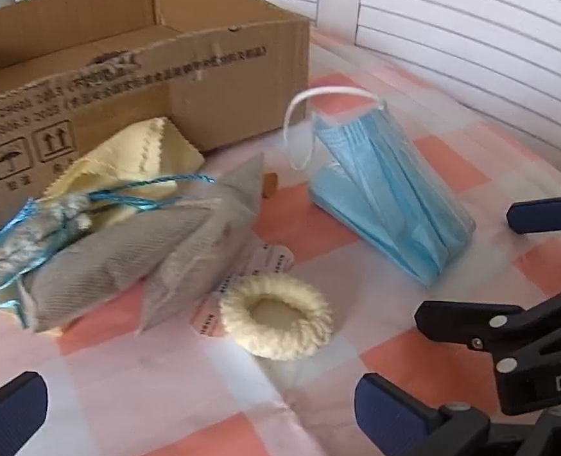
Is the surface at 409,312 nearer the camera than the surface at 521,435, or is it the reverse?
Answer: The surface at 521,435.
What's the distance from my viewpoint to the surface at 213,38? A rough figure will do.
Answer: Approx. 243 mm.
What depth does the camera see the surface at 411,121 at? A rough figure will do.
Answer: Approx. 348 mm.
What is the depth value of the surface at 289,284? A rough figure will do.
Answer: Approx. 203 mm.
Distance from camera: which is greater, the surface at 85,112 or the surface at 197,345?
Answer: The surface at 85,112.
